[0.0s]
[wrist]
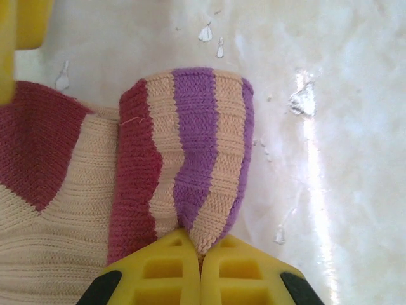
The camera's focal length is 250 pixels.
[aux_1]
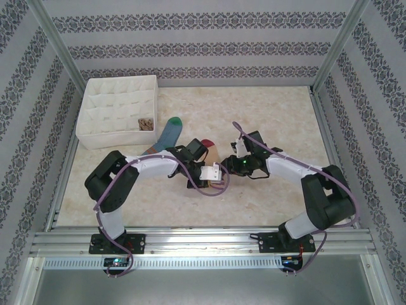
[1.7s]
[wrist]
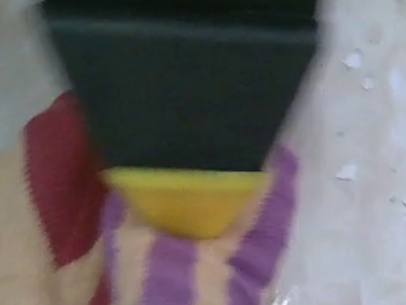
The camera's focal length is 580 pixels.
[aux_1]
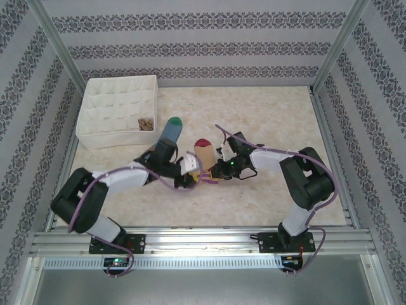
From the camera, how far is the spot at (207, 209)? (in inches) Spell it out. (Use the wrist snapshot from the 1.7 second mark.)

five inches

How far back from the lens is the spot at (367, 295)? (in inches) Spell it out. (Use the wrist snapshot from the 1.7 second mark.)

seven inches

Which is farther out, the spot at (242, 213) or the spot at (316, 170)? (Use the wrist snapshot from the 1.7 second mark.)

the spot at (316, 170)

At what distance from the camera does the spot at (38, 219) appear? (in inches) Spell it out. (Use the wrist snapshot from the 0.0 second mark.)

four inches

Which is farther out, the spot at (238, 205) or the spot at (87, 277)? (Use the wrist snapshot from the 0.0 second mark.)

the spot at (87, 277)

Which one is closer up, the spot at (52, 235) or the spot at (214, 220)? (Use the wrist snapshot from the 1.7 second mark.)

the spot at (214, 220)

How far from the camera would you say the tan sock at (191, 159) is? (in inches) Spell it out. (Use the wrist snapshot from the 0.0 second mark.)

three inches

